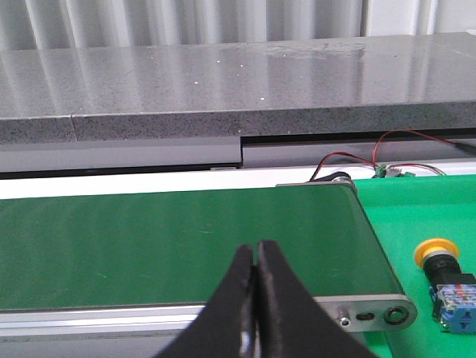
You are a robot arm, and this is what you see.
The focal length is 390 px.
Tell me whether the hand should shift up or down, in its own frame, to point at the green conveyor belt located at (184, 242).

The gripper should go down.

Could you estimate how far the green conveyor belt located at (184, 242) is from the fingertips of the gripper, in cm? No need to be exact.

21 cm in a straight line.

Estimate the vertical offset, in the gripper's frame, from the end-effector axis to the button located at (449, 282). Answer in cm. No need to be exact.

It's 13 cm down.

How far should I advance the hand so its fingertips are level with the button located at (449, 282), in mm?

Approx. 170 mm.

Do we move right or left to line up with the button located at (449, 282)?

Going by the photo, right.

